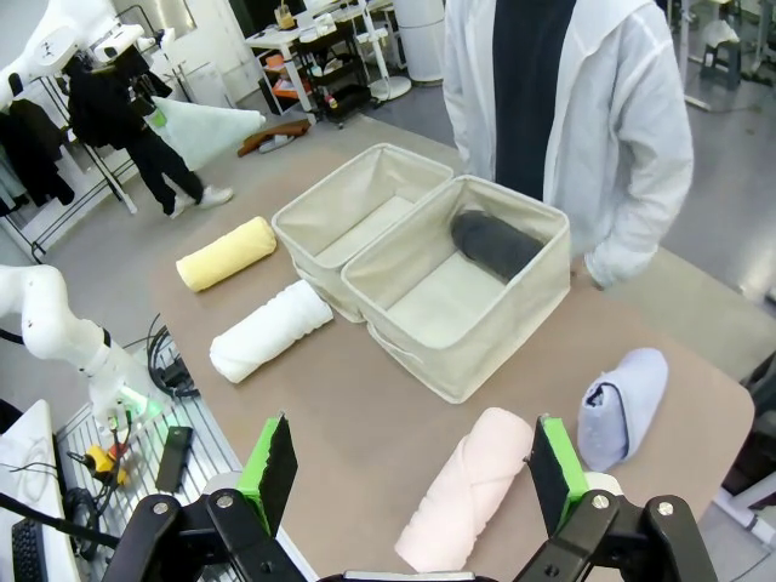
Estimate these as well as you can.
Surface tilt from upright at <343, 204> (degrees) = 4
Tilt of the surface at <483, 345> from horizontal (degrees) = 89
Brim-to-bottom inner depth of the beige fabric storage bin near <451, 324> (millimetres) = 139
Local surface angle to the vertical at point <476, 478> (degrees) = 82
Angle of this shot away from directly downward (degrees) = 42
